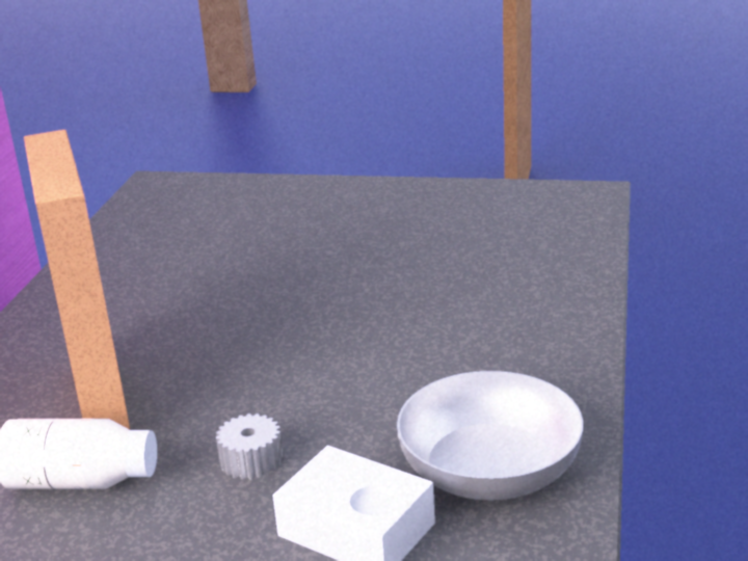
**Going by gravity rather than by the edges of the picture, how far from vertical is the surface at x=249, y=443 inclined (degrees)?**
90

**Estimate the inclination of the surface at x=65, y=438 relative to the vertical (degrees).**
61

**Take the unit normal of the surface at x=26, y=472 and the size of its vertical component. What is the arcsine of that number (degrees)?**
5

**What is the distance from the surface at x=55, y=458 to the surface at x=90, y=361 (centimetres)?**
7

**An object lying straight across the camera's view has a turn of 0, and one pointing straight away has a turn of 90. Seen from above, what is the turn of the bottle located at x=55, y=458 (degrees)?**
5

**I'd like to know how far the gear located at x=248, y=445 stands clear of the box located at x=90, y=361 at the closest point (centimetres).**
7

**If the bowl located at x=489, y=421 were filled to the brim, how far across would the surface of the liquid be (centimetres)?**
12

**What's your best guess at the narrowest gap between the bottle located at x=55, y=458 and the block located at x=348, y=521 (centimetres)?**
10

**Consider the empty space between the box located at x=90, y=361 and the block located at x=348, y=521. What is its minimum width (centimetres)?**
15

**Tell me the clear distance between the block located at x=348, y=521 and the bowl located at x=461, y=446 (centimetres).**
1

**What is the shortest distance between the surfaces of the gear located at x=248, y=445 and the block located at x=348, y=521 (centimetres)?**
4

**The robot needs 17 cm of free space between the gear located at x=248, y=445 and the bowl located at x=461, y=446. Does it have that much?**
No.

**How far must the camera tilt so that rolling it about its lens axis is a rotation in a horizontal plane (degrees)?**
62

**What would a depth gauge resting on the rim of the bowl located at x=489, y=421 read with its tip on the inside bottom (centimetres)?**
3

